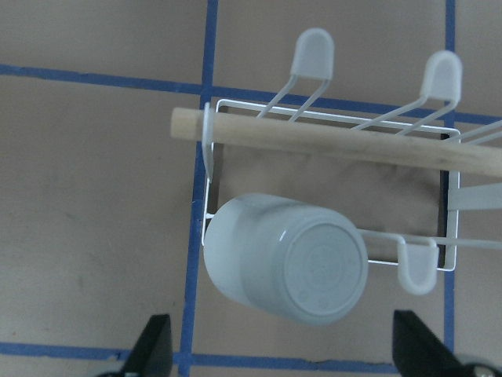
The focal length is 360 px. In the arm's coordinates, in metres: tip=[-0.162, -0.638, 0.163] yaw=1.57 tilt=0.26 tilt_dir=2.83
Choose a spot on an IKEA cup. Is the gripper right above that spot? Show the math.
IKEA cup: pixel (286, 259)
Going straight down, the gripper lands at: (275, 316)
Error right in the image ≈ 0.003 m
Error up in the image ≈ 0.028 m
Image right, in the arm's axes = (cos(yaw), sin(yaw)) = (cos(1.57), sin(1.57)) = (0.001, 1.000)
Image up, in the arm's axes = (-sin(yaw), cos(yaw)) = (-1.000, 0.001)
Move = error right * image right + error up * image up = 0.003 * (0.001, 1.000) + 0.028 * (-1.000, 0.001) = (-0.028, 0.003) m
Goal = tip + move = (-0.162, -0.638) + (-0.028, 0.003) = (-0.190, -0.635) m
Distance to move = sqrt((-0.028)^2 + 0.003^2) = 0.028 m
Lined up (within 0.02 m)? 0.028 >= 0.02, so no
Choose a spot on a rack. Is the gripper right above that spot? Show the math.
Rack: pixel (328, 117)
Going straight down, the gripper lands at: (275, 316)
Error right in the image ≈ 0.070 m
Error up in the image ≈ 0.150 m
Image right, in the arm's axes = (cos(yaw), sin(yaw)) = (cos(1.57), sin(1.57)) = (0.001, 1.000)
Image up, in the arm's axes = (-sin(yaw), cos(yaw)) = (-1.000, 0.001)
Move = error right * image right + error up * image up = 0.070 * (0.001, 1.000) + 0.150 * (-1.000, 0.001) = (-0.150, 0.070) m
Goal = tip + move = (-0.162, -0.638) + (-0.150, 0.070) = (-0.312, -0.568) m
Distance to move = sqrt((-0.150)^2 + 0.070^2) = 0.166 m
Lined up (within 0.02 m)? 0.166 >= 0.02, so no
